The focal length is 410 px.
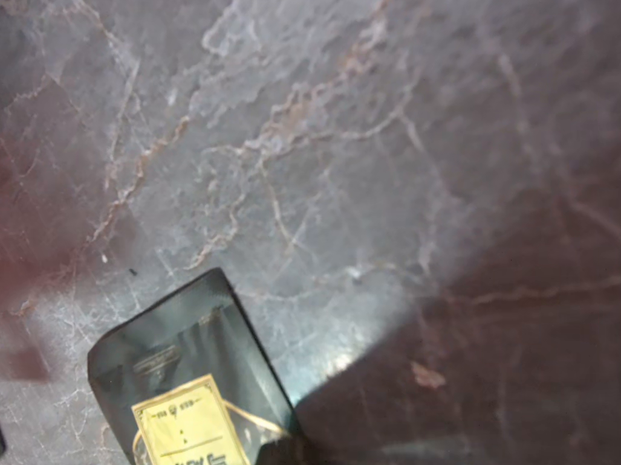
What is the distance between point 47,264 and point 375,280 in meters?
0.121

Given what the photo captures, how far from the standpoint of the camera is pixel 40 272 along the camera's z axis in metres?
0.141

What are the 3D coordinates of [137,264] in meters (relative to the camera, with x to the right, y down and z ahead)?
(-0.049, 0.008, 0.111)

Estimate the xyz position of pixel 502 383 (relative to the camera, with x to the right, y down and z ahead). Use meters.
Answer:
(0.031, 0.023, 0.069)

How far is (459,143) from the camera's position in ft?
0.209

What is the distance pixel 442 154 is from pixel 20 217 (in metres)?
0.144

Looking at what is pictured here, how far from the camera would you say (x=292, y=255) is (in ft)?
0.276

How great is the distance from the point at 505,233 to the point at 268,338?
0.176ft

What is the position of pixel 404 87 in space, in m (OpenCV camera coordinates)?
(0.015, -0.021, 0.065)

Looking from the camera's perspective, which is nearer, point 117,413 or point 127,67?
point 127,67

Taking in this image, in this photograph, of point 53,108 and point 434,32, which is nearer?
point 434,32

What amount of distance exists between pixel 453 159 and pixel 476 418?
0.042 m

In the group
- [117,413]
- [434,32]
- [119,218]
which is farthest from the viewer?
[117,413]

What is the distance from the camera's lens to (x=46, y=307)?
14.5 centimetres

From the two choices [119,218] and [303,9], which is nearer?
[303,9]

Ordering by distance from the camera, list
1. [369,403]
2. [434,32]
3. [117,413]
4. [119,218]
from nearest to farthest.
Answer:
[434,32] < [369,403] < [119,218] < [117,413]

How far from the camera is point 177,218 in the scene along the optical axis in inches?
3.87

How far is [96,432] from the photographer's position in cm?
14.9

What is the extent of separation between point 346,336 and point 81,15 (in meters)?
0.096

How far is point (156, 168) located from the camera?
0.098 meters

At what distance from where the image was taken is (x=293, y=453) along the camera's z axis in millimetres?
87

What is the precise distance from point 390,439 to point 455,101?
61 mm

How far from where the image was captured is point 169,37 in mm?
86
